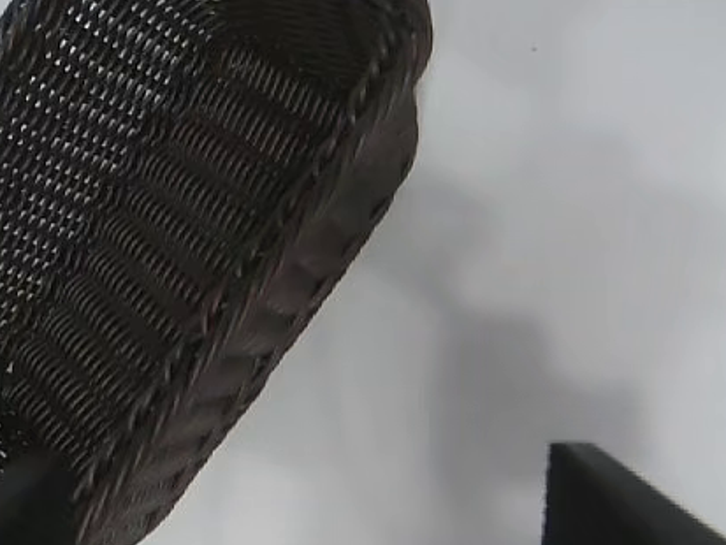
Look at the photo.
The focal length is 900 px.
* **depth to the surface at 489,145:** 36.0 centimetres
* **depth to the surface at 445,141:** 36.9 centimetres
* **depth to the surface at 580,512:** 10.8 centimetres
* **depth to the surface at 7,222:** 38.6 centimetres
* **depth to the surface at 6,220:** 38.4 centimetres
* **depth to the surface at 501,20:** 37.4 centimetres
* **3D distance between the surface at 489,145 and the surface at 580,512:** 26.5 centimetres
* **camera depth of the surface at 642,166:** 33.3 centimetres
